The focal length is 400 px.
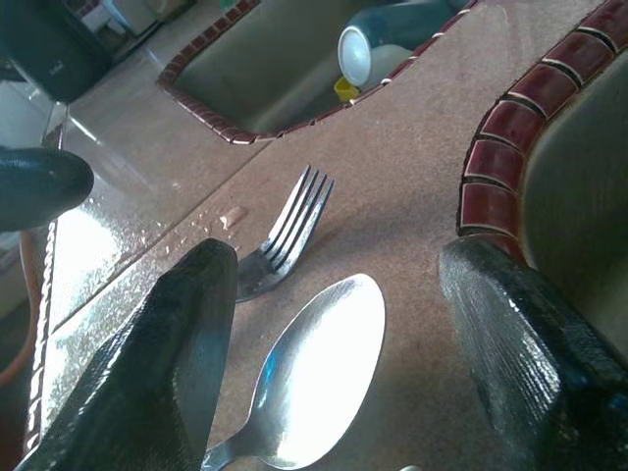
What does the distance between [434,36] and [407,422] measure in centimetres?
18.6

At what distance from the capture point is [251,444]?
10.5 cm

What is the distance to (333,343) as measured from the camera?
104 mm

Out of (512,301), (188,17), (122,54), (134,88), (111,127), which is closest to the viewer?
(512,301)

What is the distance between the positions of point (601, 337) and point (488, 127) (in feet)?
0.311

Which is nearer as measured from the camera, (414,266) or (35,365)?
(414,266)

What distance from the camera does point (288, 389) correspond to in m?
0.107

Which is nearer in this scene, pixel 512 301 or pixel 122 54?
pixel 512 301

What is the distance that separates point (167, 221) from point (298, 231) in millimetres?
109

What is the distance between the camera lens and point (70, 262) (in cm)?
25.9

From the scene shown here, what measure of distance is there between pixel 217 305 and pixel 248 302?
0.057 meters

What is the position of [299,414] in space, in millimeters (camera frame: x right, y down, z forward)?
(-4, 47, 101)

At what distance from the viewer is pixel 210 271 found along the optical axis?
0.085 m

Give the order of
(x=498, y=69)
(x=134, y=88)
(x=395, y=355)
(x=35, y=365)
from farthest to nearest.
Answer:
1. (x=134, y=88)
2. (x=35, y=365)
3. (x=498, y=69)
4. (x=395, y=355)

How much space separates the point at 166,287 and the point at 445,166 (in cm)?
10.2

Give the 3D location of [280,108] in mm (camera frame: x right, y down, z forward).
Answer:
(-50, -178, 571)

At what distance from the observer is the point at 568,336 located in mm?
62

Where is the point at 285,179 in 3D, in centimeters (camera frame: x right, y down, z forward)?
(-1.4, -2.5, 18.5)

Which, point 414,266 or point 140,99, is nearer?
point 414,266

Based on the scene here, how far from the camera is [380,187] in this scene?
147 mm

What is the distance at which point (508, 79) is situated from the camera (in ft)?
0.489

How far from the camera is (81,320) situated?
0.660 ft

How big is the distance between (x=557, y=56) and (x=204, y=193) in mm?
174
